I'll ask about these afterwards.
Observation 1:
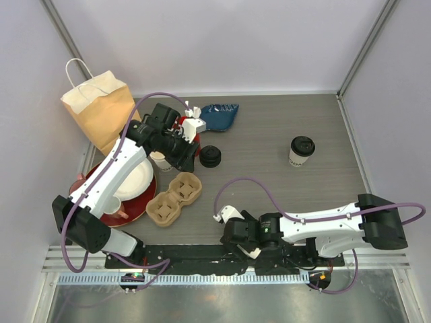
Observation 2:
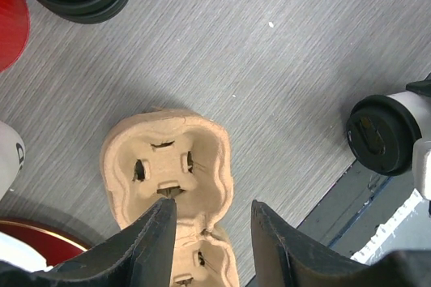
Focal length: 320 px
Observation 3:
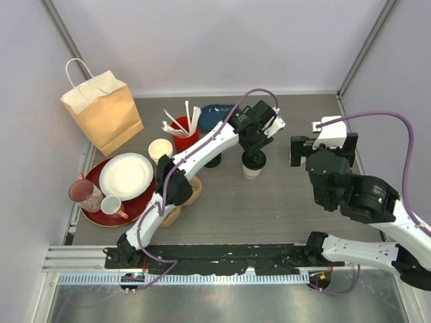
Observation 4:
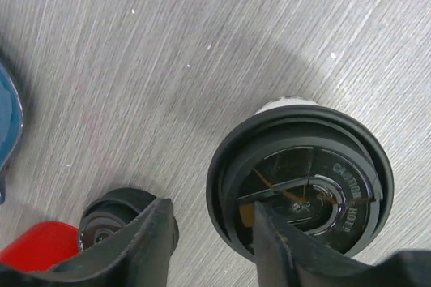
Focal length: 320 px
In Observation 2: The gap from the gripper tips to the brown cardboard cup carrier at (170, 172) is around 15.9 cm.
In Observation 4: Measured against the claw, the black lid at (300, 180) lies right.
